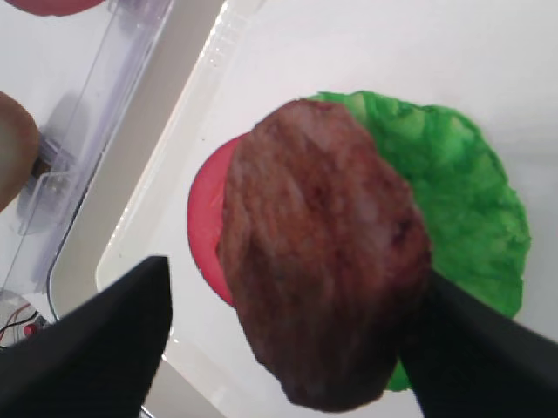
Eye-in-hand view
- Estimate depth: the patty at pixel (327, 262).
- Approx. 9.7 centimeters.
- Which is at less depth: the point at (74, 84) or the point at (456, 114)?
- The point at (456, 114).
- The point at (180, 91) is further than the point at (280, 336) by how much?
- Approx. 11.3 centimeters.
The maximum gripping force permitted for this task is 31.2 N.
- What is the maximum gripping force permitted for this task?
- 31.2 N
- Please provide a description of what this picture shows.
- A gripper with dark fingers holds a brown, patty-like object above a round red item and a green, leaf-like item on a white surface, with other items partly visible at the left.
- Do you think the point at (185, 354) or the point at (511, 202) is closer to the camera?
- The point at (511, 202).
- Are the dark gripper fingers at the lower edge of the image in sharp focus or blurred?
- Blurred
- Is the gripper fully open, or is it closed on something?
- Closed on an object
